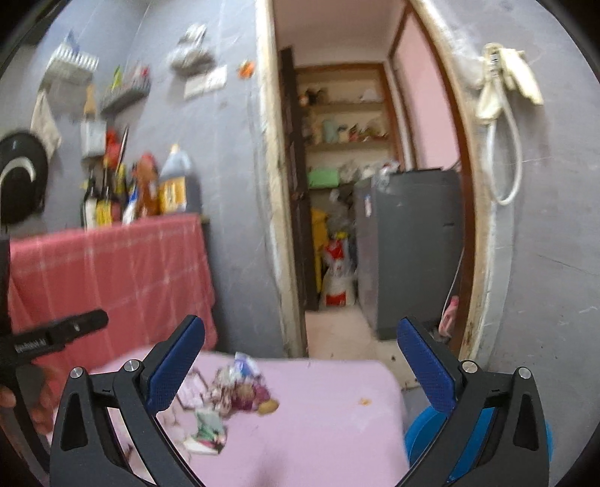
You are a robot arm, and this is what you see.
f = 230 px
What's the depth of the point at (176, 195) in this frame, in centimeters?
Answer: The depth is 62.5 cm.
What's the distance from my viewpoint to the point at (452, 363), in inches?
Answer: I'd estimate 2.4 in.
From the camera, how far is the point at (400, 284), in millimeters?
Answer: It's roughly 1032 mm from the lens.
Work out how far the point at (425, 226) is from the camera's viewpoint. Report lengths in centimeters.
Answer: Somewhere near 96.9 cm.
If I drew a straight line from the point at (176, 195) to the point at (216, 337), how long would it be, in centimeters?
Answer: It's about 45.9 cm.
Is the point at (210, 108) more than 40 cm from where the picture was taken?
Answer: Yes
